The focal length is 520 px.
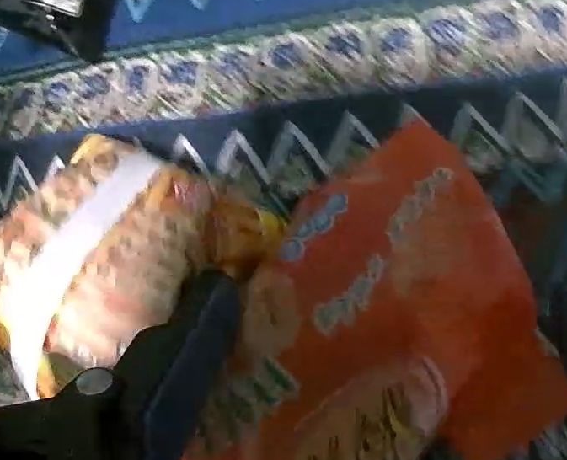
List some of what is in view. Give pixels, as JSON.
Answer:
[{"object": "yellow-and-white packet", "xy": [96, 243]}, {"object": "orange-red snack packet", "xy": [391, 302]}]

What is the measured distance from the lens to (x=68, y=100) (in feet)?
0.59

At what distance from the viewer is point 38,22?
0.17m

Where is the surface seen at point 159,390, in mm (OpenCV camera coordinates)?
(-21, 27, 83)

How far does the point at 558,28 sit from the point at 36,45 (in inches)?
7.75

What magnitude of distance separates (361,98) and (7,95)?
0.14m

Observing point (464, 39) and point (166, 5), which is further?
point (166, 5)

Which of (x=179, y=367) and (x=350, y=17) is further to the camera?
(x=350, y=17)

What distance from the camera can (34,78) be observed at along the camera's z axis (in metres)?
0.18

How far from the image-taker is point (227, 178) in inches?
6.41

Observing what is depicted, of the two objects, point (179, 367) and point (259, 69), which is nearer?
point (179, 367)

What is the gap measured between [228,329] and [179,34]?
11.2cm

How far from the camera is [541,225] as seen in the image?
13.7 centimetres

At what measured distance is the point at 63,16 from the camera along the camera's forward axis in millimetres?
169

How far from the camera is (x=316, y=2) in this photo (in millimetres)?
163

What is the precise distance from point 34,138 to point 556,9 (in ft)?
0.63

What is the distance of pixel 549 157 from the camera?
0.453 ft

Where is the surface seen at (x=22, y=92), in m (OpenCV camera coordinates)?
(-0.107, -0.049, 0.185)
